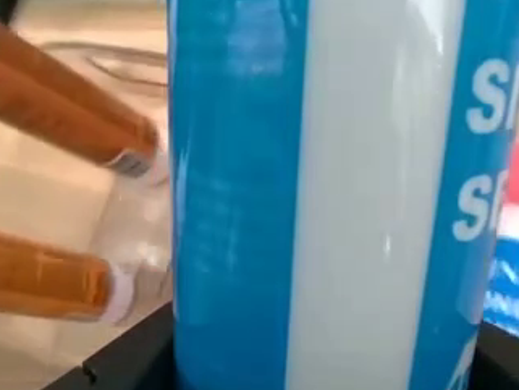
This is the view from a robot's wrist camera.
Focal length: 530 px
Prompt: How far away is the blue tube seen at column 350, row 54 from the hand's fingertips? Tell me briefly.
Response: Distance is 0.064 metres.

